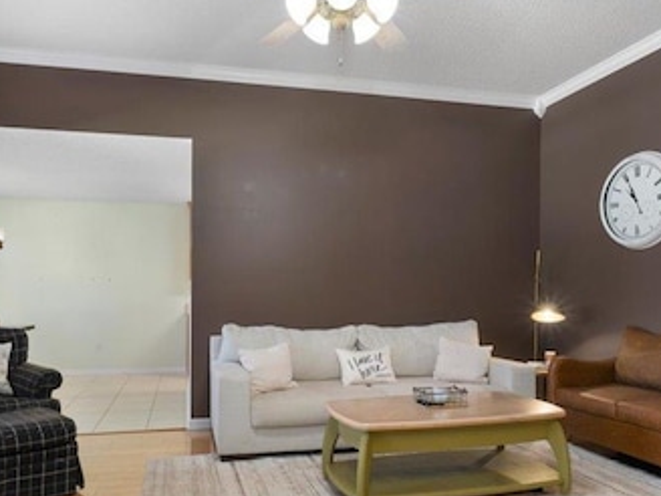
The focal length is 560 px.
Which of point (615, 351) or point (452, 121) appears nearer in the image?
point (615, 351)

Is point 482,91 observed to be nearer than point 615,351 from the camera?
No

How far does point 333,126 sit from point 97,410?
3523 mm

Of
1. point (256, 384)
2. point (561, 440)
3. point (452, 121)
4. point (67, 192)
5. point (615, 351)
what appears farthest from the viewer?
point (67, 192)

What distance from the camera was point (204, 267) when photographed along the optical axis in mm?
4611

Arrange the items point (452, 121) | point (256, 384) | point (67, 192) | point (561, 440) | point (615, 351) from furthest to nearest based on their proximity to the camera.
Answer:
point (67, 192), point (452, 121), point (615, 351), point (256, 384), point (561, 440)

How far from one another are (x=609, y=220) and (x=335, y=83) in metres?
2.54

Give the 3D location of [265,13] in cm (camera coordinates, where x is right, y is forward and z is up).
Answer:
(-44, 380, 151)

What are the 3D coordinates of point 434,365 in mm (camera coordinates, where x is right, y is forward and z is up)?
(842, 4566, -983)

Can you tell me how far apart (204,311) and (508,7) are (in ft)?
10.2

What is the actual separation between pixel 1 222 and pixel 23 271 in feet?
2.44

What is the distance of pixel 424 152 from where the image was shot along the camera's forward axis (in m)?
5.26

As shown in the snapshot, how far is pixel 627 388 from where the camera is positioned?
3.95 metres

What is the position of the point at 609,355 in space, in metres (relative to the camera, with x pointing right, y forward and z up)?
(2.26, 4.60, -0.90)

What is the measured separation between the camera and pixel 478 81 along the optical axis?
5.10 metres

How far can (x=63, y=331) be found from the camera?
7.80 metres

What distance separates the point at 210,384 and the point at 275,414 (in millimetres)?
933

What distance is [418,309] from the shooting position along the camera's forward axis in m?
5.11

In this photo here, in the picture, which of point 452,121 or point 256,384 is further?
point 452,121

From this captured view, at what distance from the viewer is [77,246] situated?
7968mm

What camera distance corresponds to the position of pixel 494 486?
2.95m

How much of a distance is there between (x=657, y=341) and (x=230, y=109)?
367cm

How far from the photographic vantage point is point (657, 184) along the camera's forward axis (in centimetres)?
424
